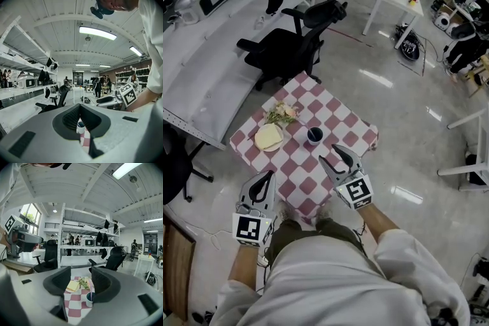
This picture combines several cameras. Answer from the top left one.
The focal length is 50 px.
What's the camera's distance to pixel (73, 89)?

2.22 meters.

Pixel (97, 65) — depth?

4.75 meters.

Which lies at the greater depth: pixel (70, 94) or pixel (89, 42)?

Pixel (70, 94).

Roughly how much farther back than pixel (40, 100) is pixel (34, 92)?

1.58 meters.

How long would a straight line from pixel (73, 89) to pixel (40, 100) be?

1.45 meters.

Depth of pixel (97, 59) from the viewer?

3.54 meters.

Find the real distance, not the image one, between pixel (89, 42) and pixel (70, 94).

3.66 meters.

